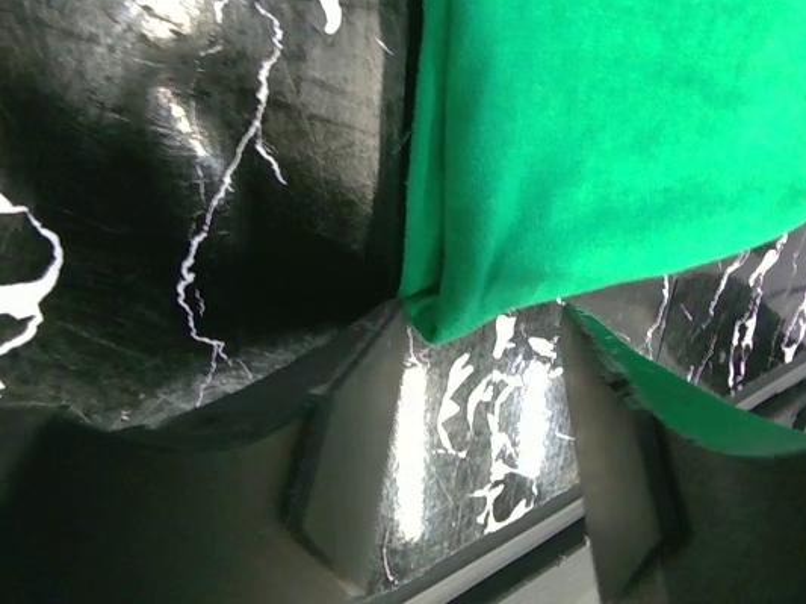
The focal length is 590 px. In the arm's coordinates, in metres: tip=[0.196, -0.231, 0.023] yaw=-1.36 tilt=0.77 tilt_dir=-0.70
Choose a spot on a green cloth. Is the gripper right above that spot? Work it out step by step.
Green cloth: pixel (663, 58)
Going straight down, the gripper lands at: (478, 322)
Gap right in the image ≈ 0.063 m
Gap up in the image ≈ 0.060 m
Image right, in the arm's axes = (cos(yaw), sin(yaw)) = (cos(-1.36), sin(-1.36)) = (0.209, -0.978)
Image up, in the arm's axes = (-sin(yaw), cos(yaw)) = (0.978, 0.209)
Move = gap right × image right + gap up × image up = 0.063 × (0.209, -0.978) + 0.060 × (0.978, 0.209) = (0.072, -0.049) m
Goal = tip + move = (0.196, -0.231) + (0.072, -0.049) = (0.268, -0.280) m
Length of the move = √(0.072² + (-0.049)²) = 0.087 m
Lined up (within 0.02 m)? 0.087 ≥ 0.02, so no
